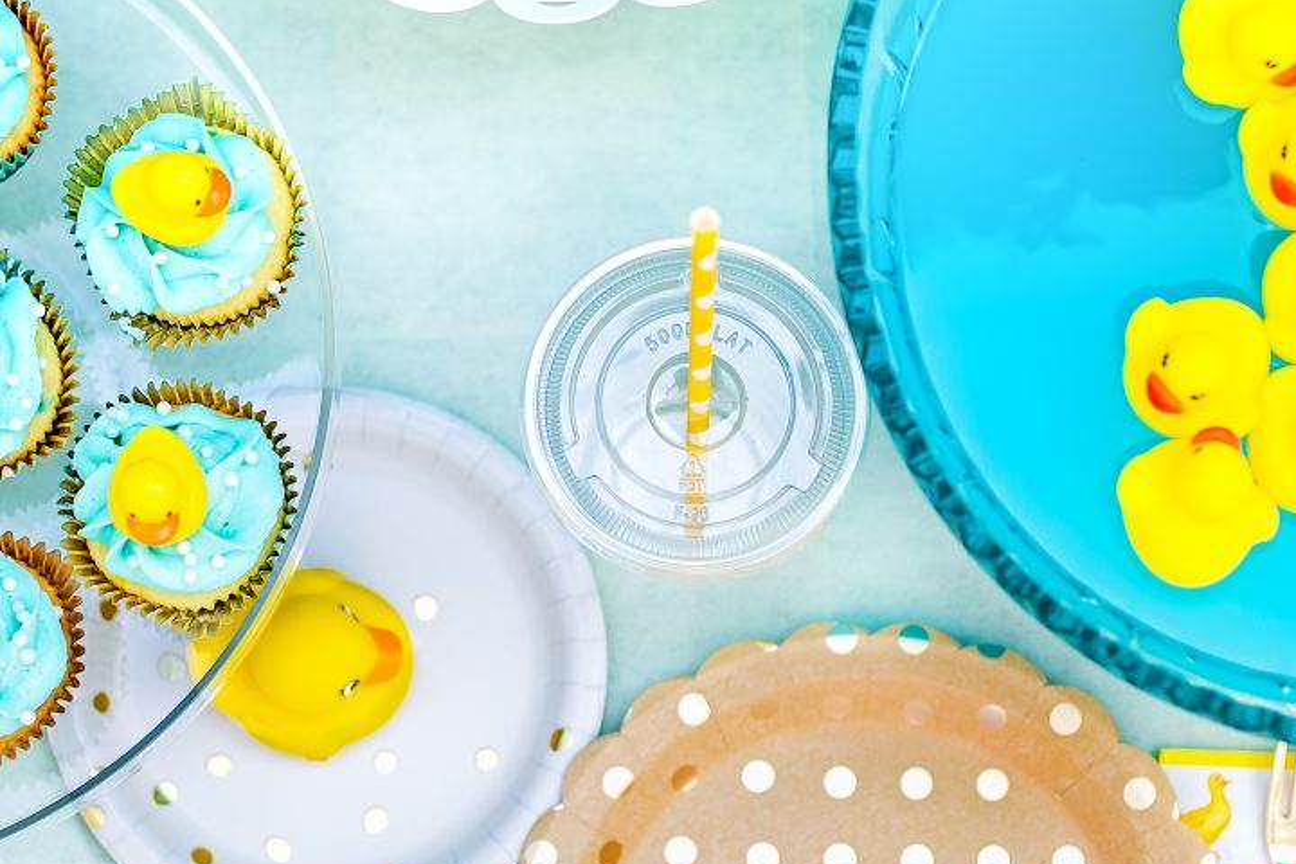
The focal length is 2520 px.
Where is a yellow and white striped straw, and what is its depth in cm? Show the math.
Pixel: (699, 360)
Edge pixels: (695, 533), (706, 209)
Apparent size = sqrt((706 - 695)**2 + (533 - 209)**2) = 324 px
Physical size ~ 8.7 cm
Depth = focal length * physical size / apparent size = 2520 * 8.7 / 324 = 67.7 cm
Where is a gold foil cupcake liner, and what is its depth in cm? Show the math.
Pixel: (216, 121)
Edge pixels: (157, 92), (225, 333)
Apparent size = sqrt((225 - 157)**2 + (333 - 92)**2) = 250 px
Physical size ~ 7.4 cm
Depth = focal length * physical size / apparent size = 2520 * 7.4 / 250 = 74.6 cm
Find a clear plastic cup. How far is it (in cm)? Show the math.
Pixel: (641, 413)
Edge pixels: (524, 409), (863, 416)
Apparent size = sqrt((863 - 524)**2 + (416 - 409)**2) = 339 px
Physical size ~ 10.4 cm
Depth = focal length * physical size / apparent size = 2520 * 10.4 / 339 = 77.3 cm
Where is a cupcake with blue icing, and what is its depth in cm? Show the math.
Pixel: (184, 216)
Edge pixels: (162, 92), (207, 333)
Apparent size = sqrt((207 - 162)**2 + (333 - 92)**2) = 245 px
Physical size ~ 7.1 cm
Depth = focal length * physical size / apparent size = 2520 * 7.1 / 245 = 73.0 cm
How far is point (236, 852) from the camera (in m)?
0.759
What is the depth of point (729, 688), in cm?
76.1
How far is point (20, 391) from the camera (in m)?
0.724
